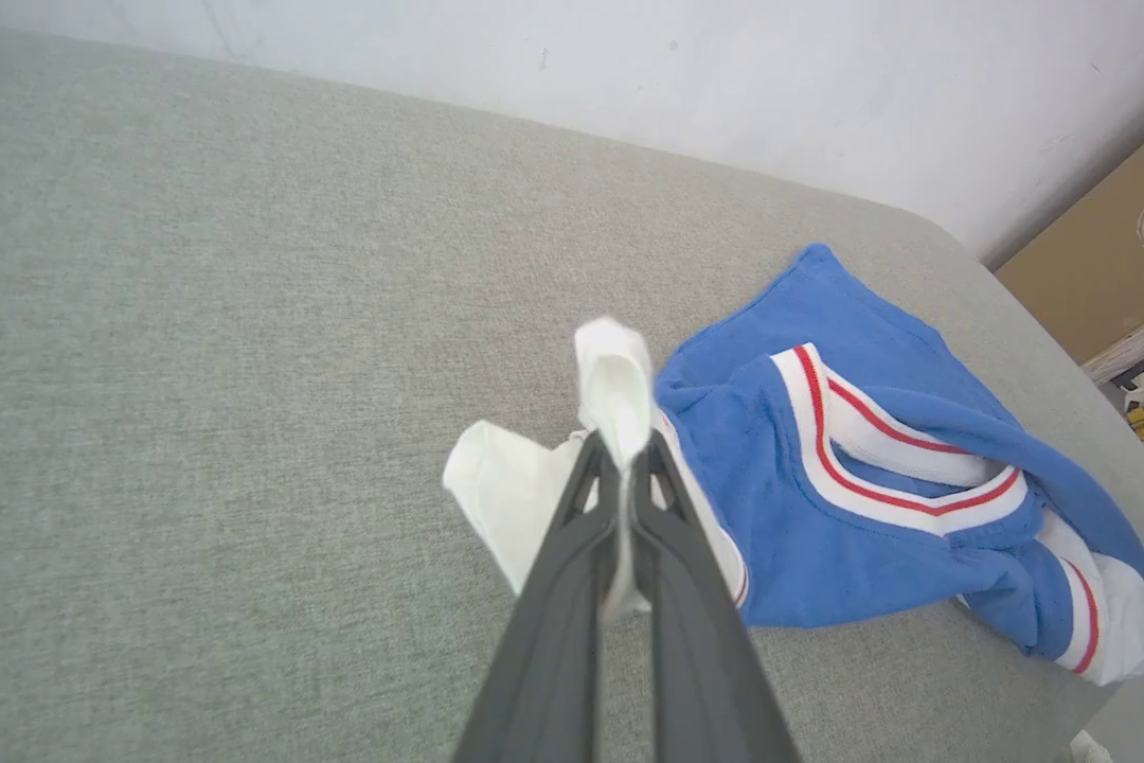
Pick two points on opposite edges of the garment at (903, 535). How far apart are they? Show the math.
Physical size ≈ 24.2 cm
Endpoints: (693, 338), (1029, 653)
Size in the image = √((1029 − 693)² + (653 − 338)²) = 461 px
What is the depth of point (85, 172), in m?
0.205
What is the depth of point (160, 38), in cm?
39.5
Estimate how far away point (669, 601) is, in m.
0.066
